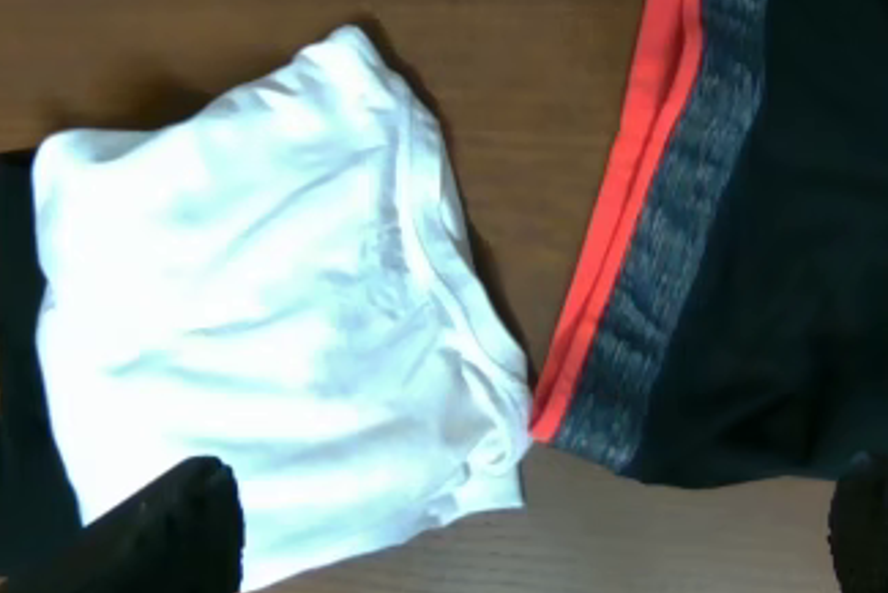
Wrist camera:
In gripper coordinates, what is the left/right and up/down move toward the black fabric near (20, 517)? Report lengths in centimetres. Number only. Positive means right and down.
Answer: -23.4, 23.7
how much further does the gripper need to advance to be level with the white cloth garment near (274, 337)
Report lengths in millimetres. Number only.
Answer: 247
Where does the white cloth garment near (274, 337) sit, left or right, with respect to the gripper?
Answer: left
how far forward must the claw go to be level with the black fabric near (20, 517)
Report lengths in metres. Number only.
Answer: 0.219
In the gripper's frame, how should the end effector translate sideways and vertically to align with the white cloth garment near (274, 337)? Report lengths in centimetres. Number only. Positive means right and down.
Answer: -11.5, 15.7
